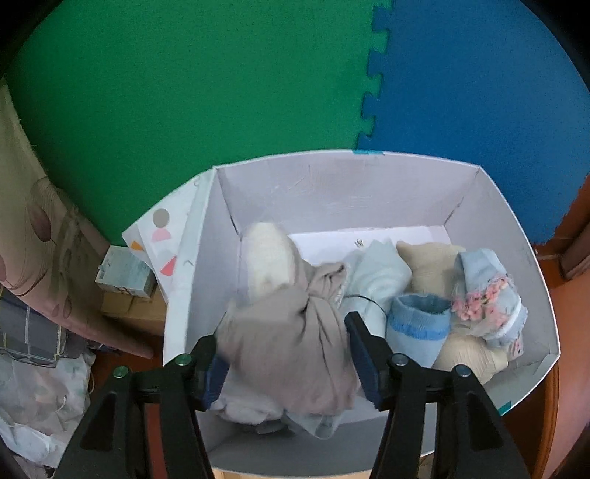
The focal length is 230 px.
Which is further into the scene, the surface at (201, 280) or the surface at (418, 153)?
Answer:
surface at (418, 153)
What's the depth to the surface at (222, 101), in cm?
Answer:
26.9
Please report the distance between the lens and the surface at (194, 324). I need it in cm.
Answer:
11.7
What's the depth to the surface at (324, 147), in cm?
Answer:
35.0
